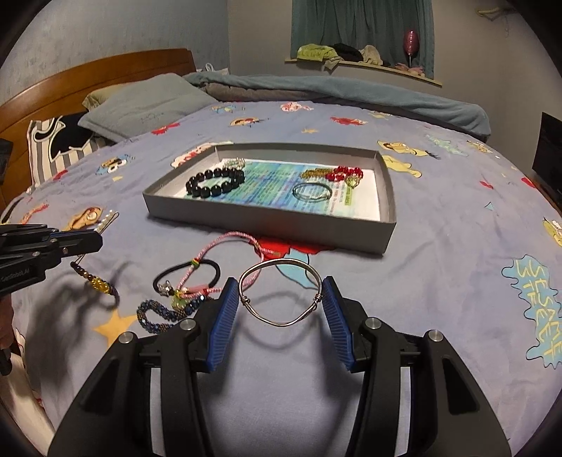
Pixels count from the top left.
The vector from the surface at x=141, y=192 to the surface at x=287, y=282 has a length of 30.6 centimeters.
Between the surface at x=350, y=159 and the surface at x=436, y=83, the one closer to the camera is the surface at x=350, y=159.
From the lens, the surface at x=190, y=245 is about 20.8 centimeters away.
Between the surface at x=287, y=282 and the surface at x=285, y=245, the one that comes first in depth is the surface at x=287, y=282.
